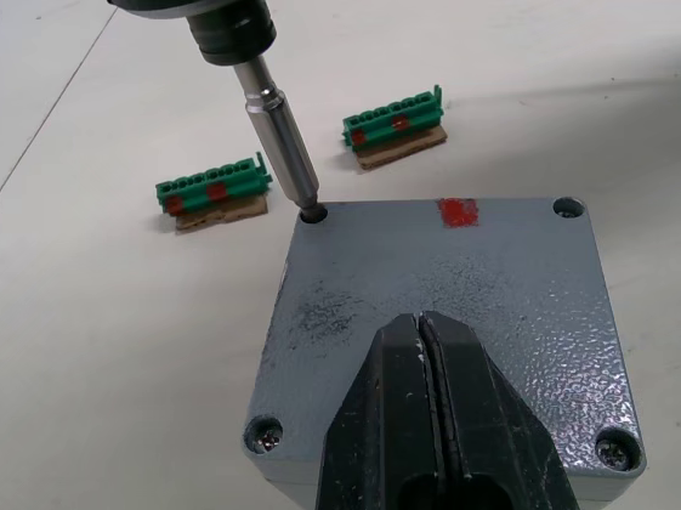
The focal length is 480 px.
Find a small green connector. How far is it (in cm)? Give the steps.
Location: (186, 194)
Edge pixels: (160, 204), (266, 171)
Span in the image = √((266 − 160)² + (204 − 171)²) = 111 px
True span ≈ 4.7 cm
Distance = focal length × true span / span in the image = 480 × 4.7 / 111 = 20.3 cm
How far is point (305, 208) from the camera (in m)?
0.134
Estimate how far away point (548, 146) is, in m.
0.212
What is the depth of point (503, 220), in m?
0.126
